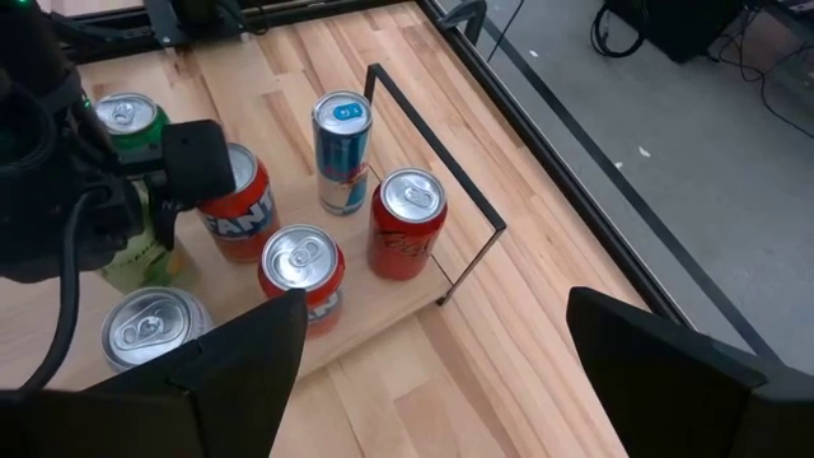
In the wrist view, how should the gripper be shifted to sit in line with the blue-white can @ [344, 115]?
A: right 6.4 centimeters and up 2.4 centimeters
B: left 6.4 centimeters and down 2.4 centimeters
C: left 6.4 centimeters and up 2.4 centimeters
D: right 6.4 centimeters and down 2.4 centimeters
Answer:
C
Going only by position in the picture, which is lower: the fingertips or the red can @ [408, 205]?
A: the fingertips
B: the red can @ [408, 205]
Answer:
A
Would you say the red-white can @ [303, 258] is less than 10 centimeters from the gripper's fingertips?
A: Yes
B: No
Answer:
B
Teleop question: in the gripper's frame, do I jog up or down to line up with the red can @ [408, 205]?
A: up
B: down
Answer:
B
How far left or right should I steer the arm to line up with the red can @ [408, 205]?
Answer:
left 0.7 centimeters
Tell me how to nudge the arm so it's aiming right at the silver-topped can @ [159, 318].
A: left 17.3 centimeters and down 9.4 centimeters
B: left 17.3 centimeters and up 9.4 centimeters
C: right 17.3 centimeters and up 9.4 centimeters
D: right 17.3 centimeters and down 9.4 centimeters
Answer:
A
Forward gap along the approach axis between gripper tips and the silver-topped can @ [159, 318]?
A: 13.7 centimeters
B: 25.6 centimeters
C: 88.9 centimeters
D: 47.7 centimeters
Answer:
A
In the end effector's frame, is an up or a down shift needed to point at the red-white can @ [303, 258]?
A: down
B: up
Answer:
A
